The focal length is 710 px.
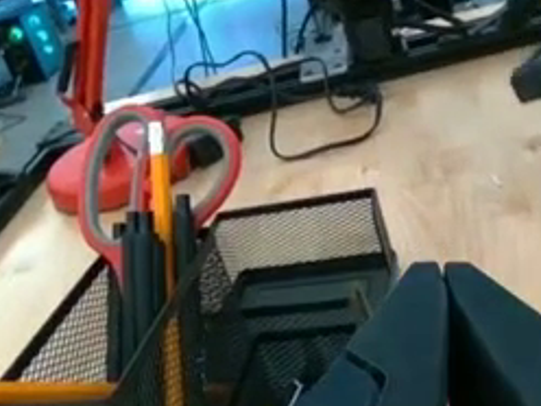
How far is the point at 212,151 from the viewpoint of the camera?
0.655 m

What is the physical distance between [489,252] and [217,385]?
185 mm

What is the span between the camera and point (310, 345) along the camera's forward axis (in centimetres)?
33.9

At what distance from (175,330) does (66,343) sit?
4.3cm

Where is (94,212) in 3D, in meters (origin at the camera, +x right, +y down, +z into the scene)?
(-0.076, 0.004, 0.326)

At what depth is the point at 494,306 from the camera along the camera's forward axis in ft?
0.280

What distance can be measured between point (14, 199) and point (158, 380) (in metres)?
0.460

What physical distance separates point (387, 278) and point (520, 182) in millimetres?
124

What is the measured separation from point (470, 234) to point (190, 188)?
10.66 inches

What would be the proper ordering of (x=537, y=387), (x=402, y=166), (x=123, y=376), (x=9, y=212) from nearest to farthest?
(x=537, y=387) → (x=123, y=376) → (x=402, y=166) → (x=9, y=212)

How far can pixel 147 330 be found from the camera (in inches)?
10.62

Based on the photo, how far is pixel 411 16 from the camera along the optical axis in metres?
0.737

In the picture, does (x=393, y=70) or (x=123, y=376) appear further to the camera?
(x=393, y=70)

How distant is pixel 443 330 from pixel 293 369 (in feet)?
0.883

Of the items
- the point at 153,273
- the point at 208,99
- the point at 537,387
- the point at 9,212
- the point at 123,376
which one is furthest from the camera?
the point at 208,99

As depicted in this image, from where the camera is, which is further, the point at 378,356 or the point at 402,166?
the point at 402,166

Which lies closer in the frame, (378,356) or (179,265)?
(378,356)

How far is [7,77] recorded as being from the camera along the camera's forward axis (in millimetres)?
4313

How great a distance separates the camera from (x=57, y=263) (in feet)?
1.881

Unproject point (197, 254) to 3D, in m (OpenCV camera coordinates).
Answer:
(-0.030, 0.022, 0.312)

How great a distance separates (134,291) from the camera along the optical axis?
0.977ft

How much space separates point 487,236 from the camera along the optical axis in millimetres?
420

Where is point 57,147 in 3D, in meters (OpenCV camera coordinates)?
(-0.217, -0.059, 0.769)
